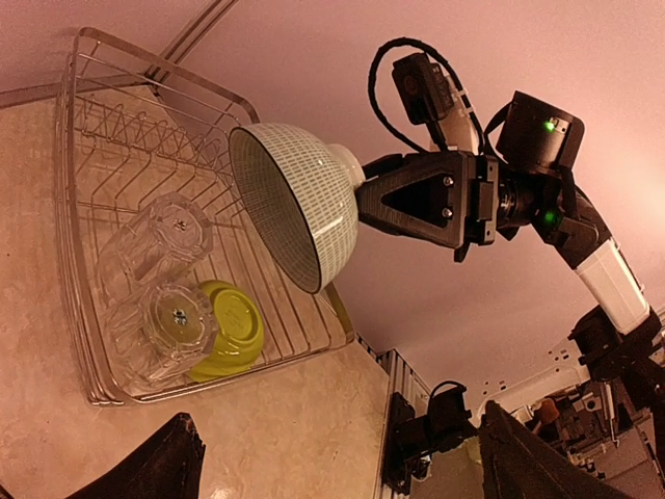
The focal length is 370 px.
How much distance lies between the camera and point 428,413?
21.75 inches

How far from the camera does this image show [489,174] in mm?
234

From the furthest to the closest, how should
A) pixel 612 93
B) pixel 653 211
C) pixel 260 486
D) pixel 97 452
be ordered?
pixel 653 211 → pixel 612 93 → pixel 260 486 → pixel 97 452

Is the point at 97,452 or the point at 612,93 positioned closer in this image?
the point at 97,452

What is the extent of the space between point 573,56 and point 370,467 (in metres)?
0.72

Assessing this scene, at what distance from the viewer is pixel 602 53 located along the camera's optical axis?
434 millimetres

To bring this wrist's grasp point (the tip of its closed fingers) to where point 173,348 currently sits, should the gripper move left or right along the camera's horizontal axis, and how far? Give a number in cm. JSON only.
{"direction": "left", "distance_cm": 11.1}

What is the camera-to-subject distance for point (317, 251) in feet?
0.59

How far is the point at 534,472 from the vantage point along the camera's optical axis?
61 millimetres

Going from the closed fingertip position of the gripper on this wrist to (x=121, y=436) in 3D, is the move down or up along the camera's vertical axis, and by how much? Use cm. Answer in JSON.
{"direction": "down", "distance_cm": 10.7}

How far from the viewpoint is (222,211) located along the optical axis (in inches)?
21.08

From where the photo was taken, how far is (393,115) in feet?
1.82

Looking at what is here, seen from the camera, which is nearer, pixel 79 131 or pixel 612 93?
pixel 79 131

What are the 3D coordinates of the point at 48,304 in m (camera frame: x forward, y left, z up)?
(0.253, 0.251, -0.047)

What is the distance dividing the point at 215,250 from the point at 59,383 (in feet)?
0.92

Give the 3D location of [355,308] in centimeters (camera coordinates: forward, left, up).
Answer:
(72.7, -4.4, -11.5)

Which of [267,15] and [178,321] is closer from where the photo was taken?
[178,321]

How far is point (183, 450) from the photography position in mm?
83

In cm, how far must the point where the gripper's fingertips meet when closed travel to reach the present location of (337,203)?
12.1

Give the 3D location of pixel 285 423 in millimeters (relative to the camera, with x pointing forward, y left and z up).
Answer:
(413, 59, -212)

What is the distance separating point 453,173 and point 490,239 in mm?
56

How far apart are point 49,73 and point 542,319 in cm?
93.8

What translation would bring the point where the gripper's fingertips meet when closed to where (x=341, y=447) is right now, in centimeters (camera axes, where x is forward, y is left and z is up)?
(37.1, -1.0, -22.6)

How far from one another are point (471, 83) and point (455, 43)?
0.07 meters

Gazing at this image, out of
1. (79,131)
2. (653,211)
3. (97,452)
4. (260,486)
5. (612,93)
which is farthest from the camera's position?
(653,211)

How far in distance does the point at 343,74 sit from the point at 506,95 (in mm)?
264

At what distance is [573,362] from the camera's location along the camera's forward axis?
1.378 ft
